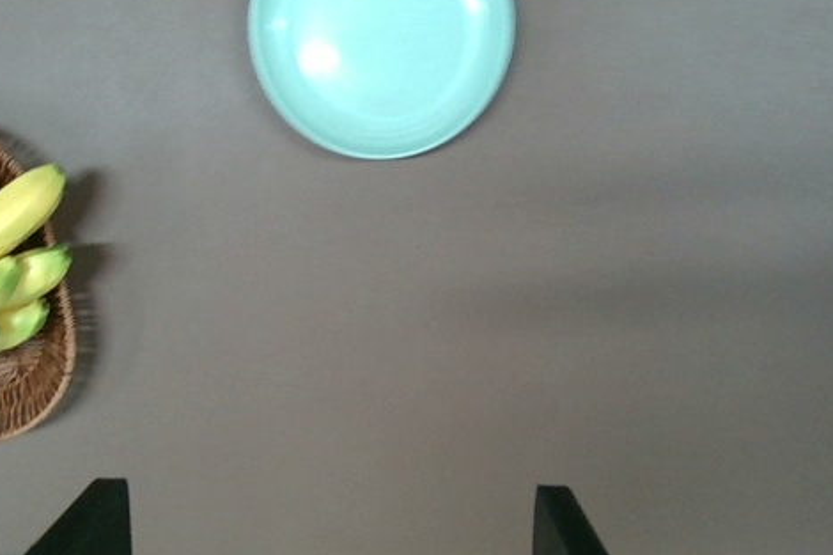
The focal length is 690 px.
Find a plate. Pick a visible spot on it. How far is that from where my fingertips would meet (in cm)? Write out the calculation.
Where the fingertips would meet: pixel (332, 524), depth ≈ 16.4 cm
Plate: pixel (380, 22), depth ≈ 53.8 cm
Ahead = object depth - fingertip depth = 53.8 - 16.4 = 37.4 cm
Right of the fingertips ≈ 1.4 cm
Down from the fingertips ≈ -25.3 cm
Straight-line distance = √(ahead² + right² + down²) = √(37.4² + 1.4² + (-25.3)²) = 45.2 cm
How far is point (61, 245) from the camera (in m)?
0.545
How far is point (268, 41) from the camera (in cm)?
53.2
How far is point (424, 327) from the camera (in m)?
0.596
